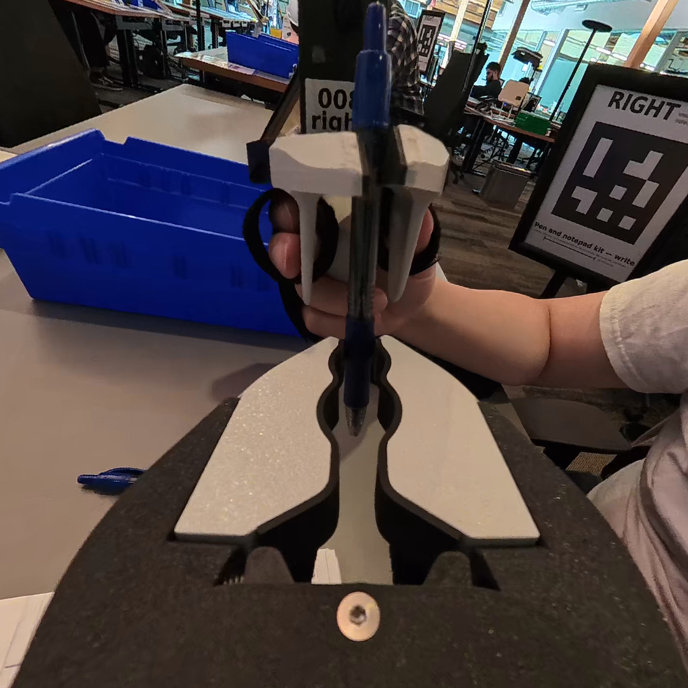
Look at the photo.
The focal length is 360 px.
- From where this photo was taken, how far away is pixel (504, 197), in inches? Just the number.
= 160
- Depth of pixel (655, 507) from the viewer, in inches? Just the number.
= 12
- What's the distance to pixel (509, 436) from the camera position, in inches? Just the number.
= 3
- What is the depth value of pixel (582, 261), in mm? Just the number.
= 673
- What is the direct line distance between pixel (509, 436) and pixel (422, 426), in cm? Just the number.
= 2
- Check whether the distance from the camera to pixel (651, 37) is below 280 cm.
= no
